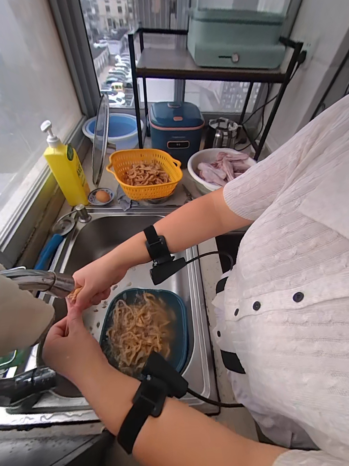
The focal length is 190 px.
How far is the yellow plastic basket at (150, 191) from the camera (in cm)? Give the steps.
Edges: (108, 171), (182, 171)
Real size ≈ 27.0 cm
Size in the image = 182 - 108 = 74 px
Distance = focal length · real size / size in the image = 190 · 27.0 / 74 = 69.3 cm
